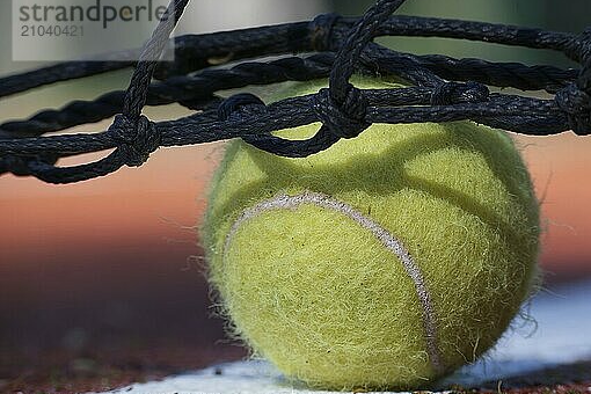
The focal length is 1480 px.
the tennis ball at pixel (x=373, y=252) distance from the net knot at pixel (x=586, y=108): 0.053 m
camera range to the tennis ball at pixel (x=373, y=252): 0.297 m
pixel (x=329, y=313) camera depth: 0.300 m
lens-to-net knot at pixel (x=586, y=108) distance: 0.275 m
